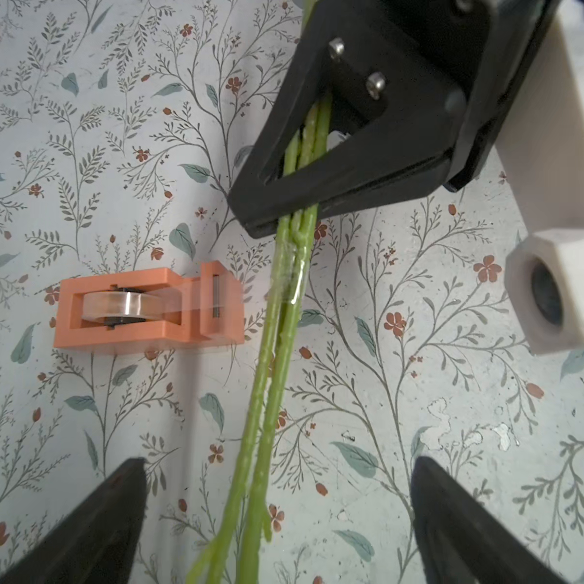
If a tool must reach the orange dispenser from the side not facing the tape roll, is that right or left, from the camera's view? Right.
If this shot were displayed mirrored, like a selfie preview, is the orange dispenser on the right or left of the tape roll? Left.
